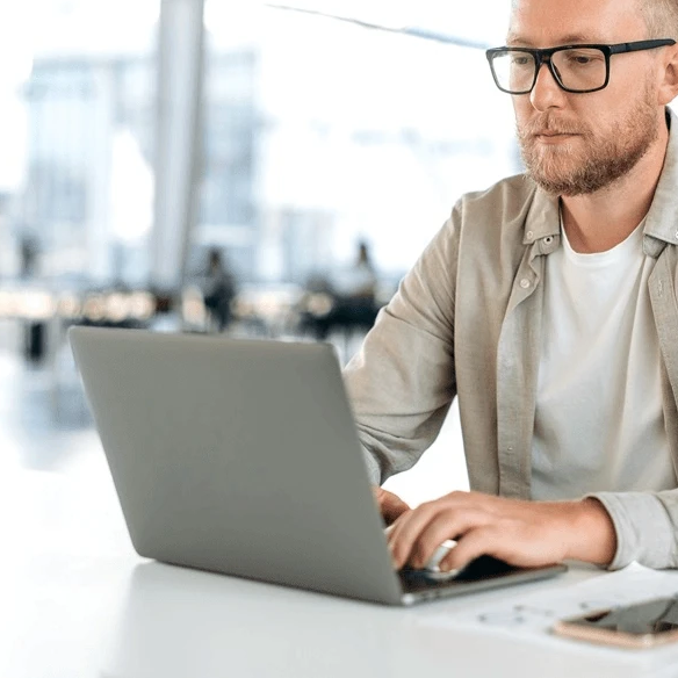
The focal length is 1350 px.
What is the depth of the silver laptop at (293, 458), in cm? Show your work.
Endpoints: (117, 495), (564, 570)
Real size ≈ 36.3 cm
Size in pixels = √((564 - 117)² + (570 - 495)²) = 453 px
Depth = focal length × real size / size in pixels = 1350 × 36.3 / 453 = 108.2 cm
